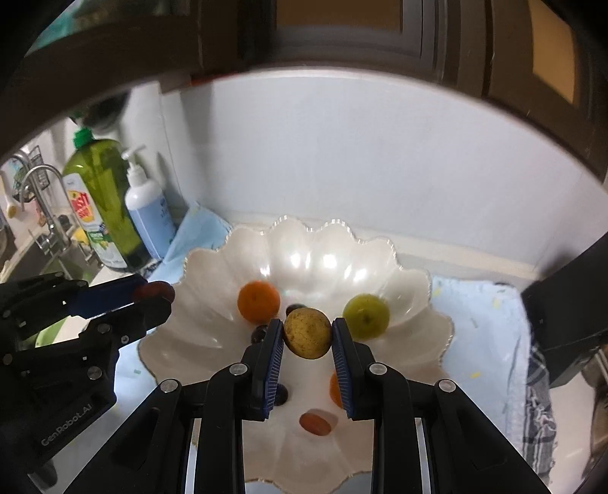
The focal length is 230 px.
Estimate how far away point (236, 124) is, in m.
0.23
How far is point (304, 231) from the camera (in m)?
0.29
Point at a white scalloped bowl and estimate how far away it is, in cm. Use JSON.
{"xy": [213, 315], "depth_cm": 24.5}
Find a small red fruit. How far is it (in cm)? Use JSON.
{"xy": [314, 423], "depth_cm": 16.4}
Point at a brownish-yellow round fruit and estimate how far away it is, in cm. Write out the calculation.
Location: (307, 333)
Edge pixels: (307, 307), (307, 359)
Size in the image = 359 - 307 = 52 px
Real size: about 2.6 cm
Distance = focal length * real size / size in the image = 230 * 2.6 / 52 = 11.5 cm
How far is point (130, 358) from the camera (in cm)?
20.5
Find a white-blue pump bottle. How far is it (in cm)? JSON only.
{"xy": [146, 213], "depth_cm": 26.3}
